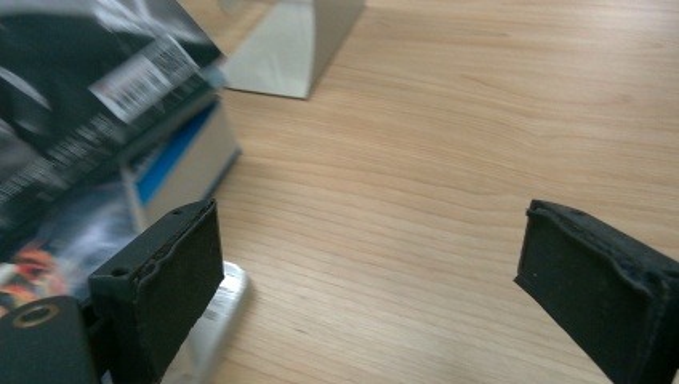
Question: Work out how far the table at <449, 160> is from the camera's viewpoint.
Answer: 19.9 cm

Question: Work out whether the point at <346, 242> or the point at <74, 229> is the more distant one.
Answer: The point at <346, 242>

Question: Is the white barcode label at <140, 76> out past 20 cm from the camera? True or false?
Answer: False

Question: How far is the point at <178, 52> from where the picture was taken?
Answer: 16.0 cm

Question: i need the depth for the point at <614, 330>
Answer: 6.5 cm

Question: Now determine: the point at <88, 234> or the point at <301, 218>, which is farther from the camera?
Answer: The point at <301, 218>

